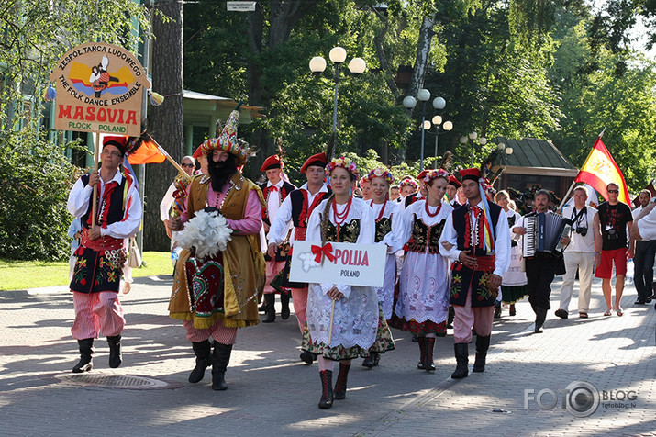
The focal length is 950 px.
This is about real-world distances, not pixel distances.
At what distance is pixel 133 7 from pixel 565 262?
928 centimetres

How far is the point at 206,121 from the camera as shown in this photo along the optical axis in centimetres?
3250

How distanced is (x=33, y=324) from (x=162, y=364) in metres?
3.11

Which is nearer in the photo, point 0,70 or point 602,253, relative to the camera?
point 602,253

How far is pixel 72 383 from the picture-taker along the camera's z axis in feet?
26.1

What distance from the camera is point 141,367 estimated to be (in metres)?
8.97

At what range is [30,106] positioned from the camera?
21.1 meters

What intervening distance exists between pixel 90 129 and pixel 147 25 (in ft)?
31.0

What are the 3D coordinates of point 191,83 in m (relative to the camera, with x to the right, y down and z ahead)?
(-5.18, -5.12, 35.84)

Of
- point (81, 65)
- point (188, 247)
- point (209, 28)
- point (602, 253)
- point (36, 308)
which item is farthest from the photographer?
point (209, 28)

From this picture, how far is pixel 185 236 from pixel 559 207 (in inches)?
352

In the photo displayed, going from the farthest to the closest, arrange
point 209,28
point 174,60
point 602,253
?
point 209,28 → point 174,60 → point 602,253

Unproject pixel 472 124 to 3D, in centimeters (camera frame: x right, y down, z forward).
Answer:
(750, -487, 4897)

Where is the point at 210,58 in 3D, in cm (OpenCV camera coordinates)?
(-432, -589, 3481)

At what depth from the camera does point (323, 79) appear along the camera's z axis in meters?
34.8

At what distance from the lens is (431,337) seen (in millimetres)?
9609

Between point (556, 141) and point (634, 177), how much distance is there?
1237 centimetres

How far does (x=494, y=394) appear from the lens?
27.1ft

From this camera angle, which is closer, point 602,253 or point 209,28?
point 602,253

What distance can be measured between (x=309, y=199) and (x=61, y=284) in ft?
22.0

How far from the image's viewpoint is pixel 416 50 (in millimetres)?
40844

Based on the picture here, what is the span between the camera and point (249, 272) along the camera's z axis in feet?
26.6

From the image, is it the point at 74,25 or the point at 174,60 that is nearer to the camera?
the point at 74,25
